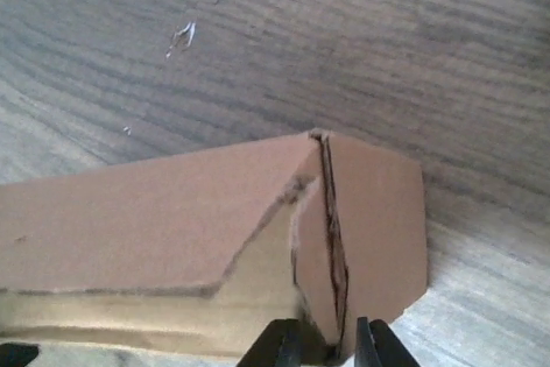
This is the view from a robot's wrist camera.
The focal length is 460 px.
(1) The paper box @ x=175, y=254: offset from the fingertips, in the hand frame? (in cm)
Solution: left by 2.5, then up by 2.9, then back by 1.0
